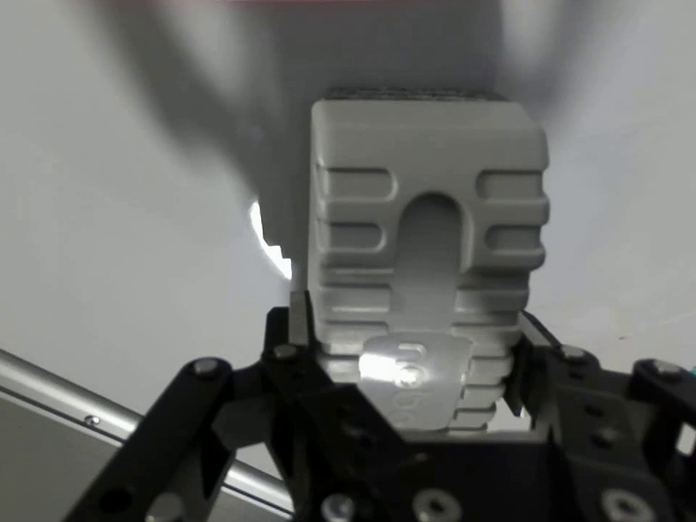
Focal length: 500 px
Operator: Guess how far the ribbed grey whiteboard eraser seen at column 430, row 253 is from the lens. Answer in inches.
Robot: 5.1
Operator: Point column 423, row 88 — depth (inches)?
Robot: 5.7
Operator: what is distance of point column 639, row 274 to the camera
Answer in inches.
Robot: 7.8
Operator: point column 451, row 280 further than 11 inches from cam
Robot: no
Operator: What's the range from the camera to point column 628, row 83 (inches)?
Robot: 6.0
Operator: Looking at this photo, is point column 154, row 24 farther from the camera than point column 610, row 236?
Robot: no
